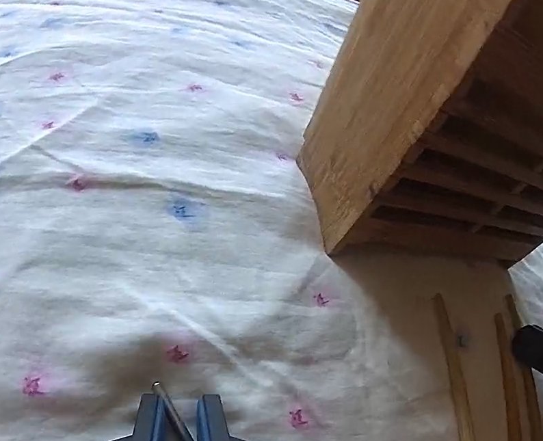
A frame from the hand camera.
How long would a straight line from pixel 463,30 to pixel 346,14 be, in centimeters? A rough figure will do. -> 29
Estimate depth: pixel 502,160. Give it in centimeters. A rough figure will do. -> 14
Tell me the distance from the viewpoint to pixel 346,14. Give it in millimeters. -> 365
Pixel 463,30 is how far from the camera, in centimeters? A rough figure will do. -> 11
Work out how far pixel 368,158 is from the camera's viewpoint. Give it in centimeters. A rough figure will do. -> 16
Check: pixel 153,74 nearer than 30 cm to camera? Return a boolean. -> True
